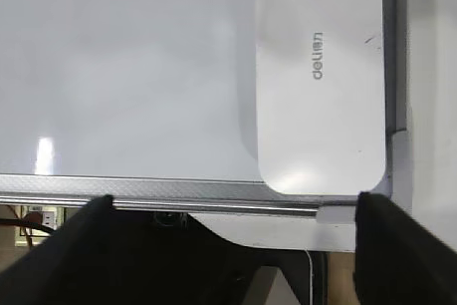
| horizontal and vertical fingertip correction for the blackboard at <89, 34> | 8.4 cm left and 0.1 cm up |
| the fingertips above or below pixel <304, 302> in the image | above |
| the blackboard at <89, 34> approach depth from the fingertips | 19.3 cm |
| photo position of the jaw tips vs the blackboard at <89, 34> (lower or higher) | lower |
